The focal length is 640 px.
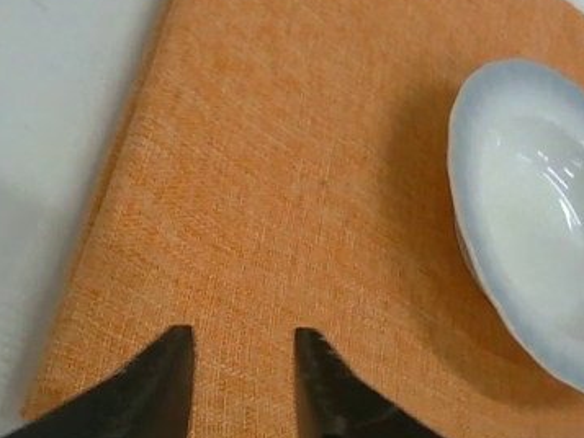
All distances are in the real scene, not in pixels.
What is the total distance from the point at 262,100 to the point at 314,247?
69mm

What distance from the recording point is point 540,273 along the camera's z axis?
34.6cm

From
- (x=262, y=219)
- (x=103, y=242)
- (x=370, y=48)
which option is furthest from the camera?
(x=370, y=48)

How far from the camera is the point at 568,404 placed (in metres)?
0.33

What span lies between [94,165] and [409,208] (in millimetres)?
152

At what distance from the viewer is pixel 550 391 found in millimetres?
322

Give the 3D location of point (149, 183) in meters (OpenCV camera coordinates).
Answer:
(-0.051, -0.012, 0.229)

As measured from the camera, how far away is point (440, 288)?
308 millimetres

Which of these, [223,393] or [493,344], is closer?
[223,393]

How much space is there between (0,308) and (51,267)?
0.02 meters

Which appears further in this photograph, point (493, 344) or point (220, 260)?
point (493, 344)

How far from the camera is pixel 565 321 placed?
33.7 cm

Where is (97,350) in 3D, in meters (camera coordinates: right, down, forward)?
(-0.062, 0.042, 0.199)

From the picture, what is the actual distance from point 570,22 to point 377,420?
43.8 centimetres

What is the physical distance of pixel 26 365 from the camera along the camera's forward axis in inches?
8.04

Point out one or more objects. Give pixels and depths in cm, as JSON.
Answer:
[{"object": "orange mat", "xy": [292, 167], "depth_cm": 28.3}]

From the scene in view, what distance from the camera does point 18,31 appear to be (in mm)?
247

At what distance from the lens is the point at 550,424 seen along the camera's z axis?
31.3cm
